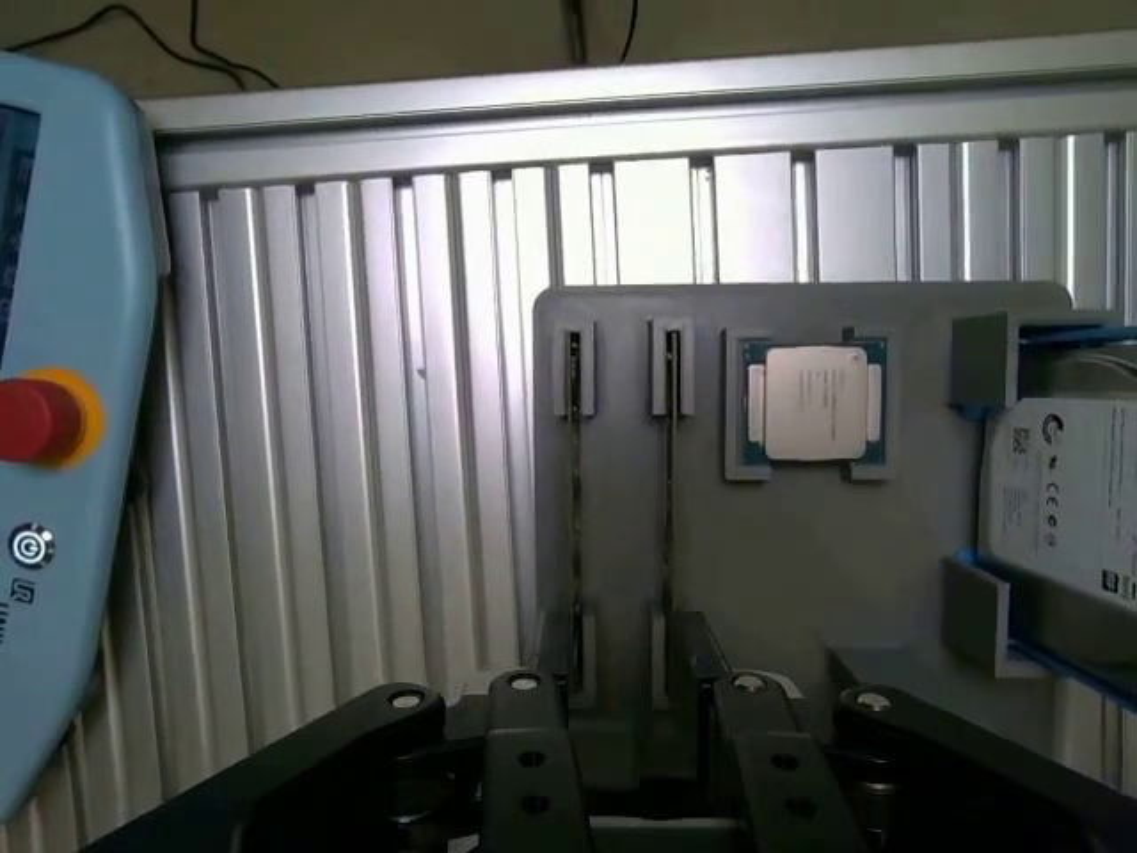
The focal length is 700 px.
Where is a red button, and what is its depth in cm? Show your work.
Position in the image: (41, 416)
Edge pixels: (41, 381), (41, 462)
Span in pixels = 462 - 381 = 81 px
Physical span ≈ 2.9 cm
Distance from the camera = focal length × physical span / span in pixels = 700 × 2.9 / 81 = 25.1 cm
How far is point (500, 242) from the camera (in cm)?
28.2
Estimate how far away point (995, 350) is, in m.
0.237
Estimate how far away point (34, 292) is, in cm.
25.1
